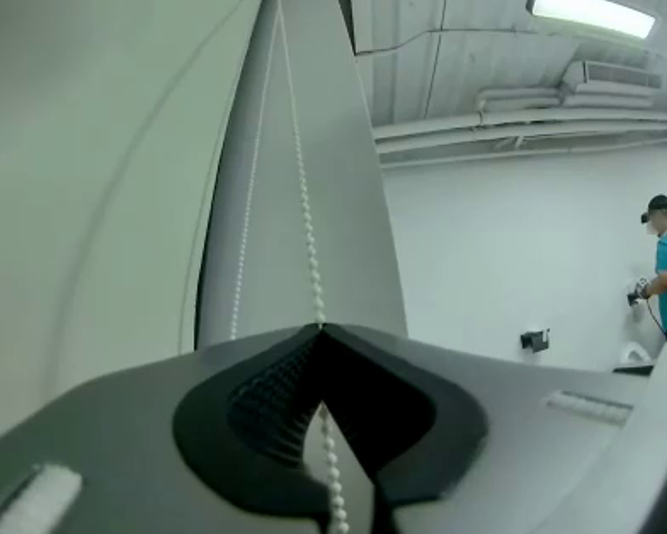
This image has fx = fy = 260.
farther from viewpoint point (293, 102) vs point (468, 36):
Point (468, 36)
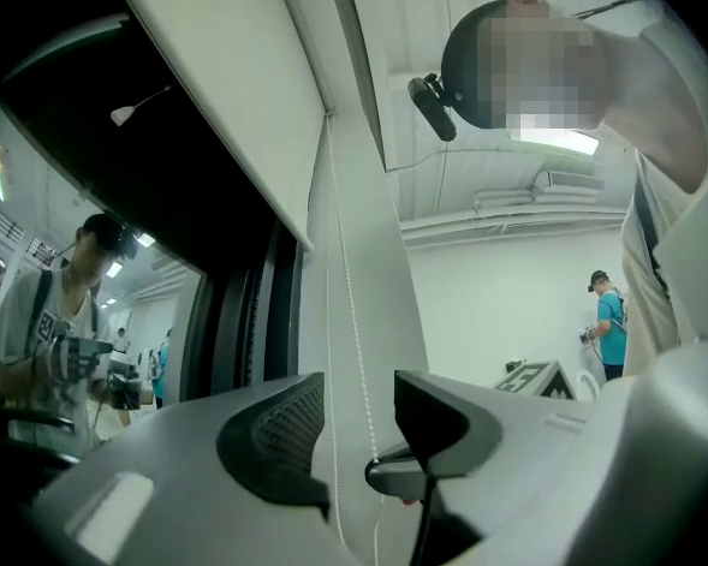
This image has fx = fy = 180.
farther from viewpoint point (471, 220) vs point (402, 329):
Point (471, 220)
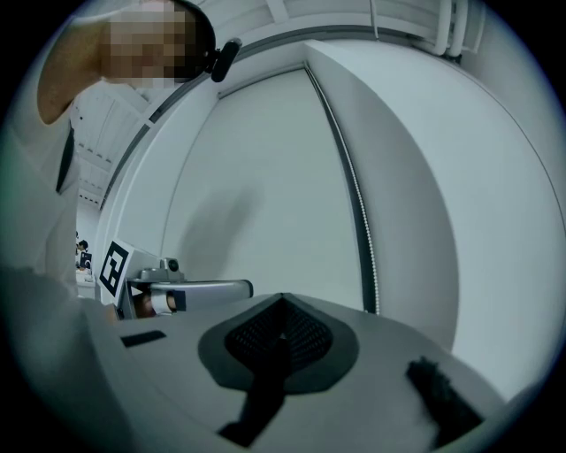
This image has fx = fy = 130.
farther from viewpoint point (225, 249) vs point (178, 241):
Point (178, 241)
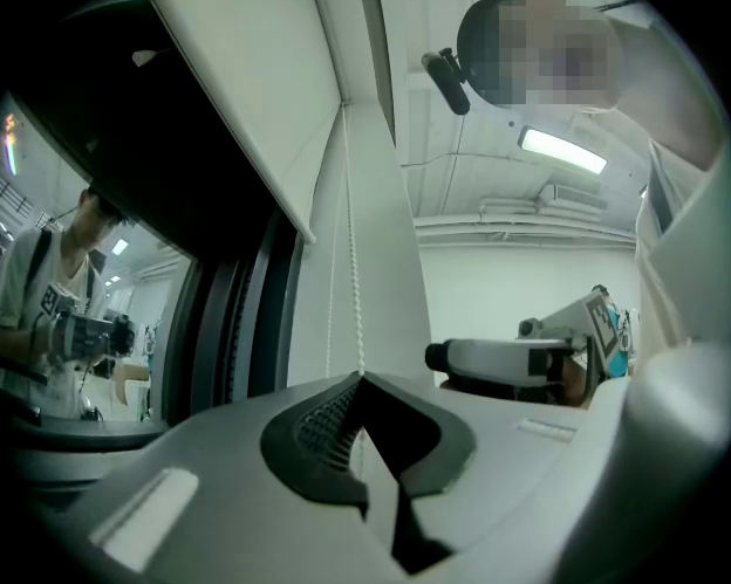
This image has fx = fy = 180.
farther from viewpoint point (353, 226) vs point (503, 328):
Point (503, 328)
